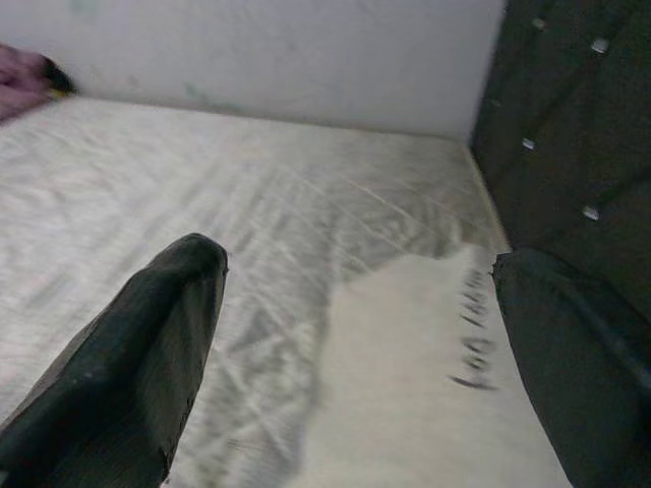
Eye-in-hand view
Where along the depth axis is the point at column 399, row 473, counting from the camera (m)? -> 0.275 m.
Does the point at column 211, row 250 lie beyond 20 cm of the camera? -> No.
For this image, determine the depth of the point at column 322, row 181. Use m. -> 0.929 m.
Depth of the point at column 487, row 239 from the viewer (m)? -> 0.778 m.
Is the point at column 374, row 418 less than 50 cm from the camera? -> Yes.
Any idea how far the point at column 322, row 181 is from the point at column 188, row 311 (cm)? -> 86.6 cm.
